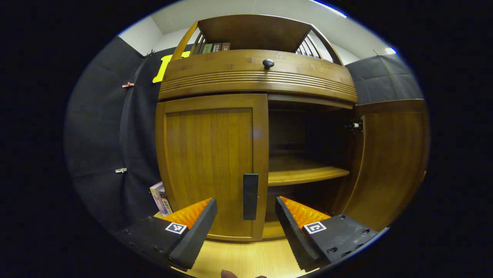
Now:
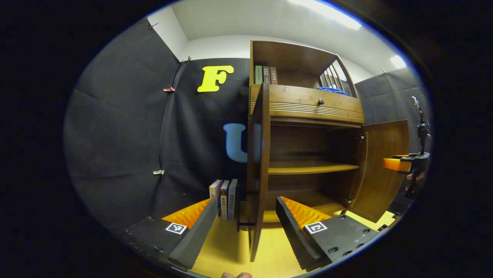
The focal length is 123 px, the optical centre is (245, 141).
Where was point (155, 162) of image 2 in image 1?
[117, 160]
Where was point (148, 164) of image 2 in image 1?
[108, 163]
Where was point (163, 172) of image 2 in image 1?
[125, 170]
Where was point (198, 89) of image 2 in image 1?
[153, 80]
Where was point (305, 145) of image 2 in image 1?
[272, 136]
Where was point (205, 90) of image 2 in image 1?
[159, 80]
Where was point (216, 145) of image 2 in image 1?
hidden
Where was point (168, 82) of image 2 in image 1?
[128, 78]
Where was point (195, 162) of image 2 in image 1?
[151, 159]
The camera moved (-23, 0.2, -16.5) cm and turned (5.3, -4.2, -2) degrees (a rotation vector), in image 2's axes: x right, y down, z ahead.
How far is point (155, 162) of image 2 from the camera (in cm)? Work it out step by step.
Match in image 1: (117, 160)
Lens distortion: too large to triangulate
Estimated depth ~ 70.0 cm
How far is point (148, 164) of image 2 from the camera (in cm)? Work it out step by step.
Match in image 1: (108, 163)
Lens distortion: too large to triangulate
Estimated depth ~ 61.8 cm
